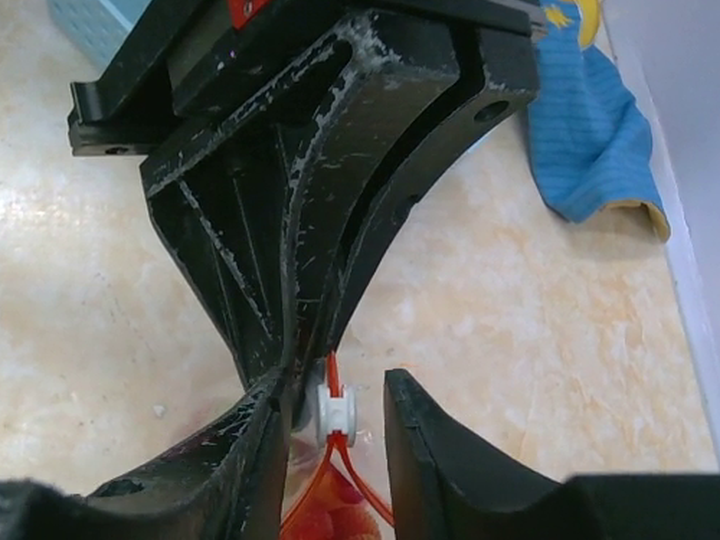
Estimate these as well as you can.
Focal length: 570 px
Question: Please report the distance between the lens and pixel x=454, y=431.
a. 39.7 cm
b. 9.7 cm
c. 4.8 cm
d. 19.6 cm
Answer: b. 9.7 cm

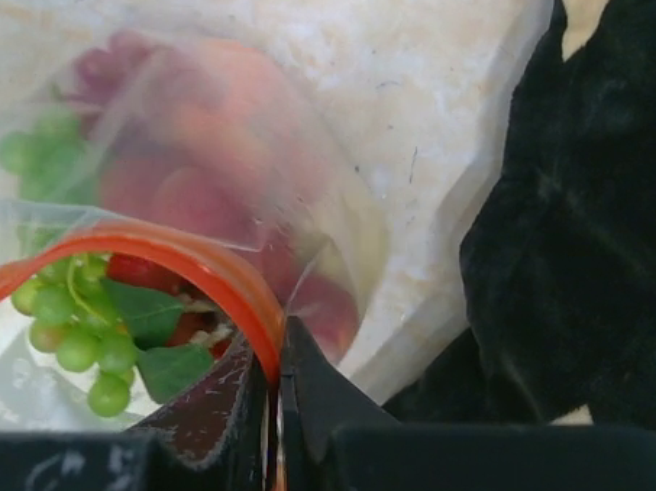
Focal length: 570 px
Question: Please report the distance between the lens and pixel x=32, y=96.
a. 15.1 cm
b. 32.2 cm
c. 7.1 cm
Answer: b. 32.2 cm

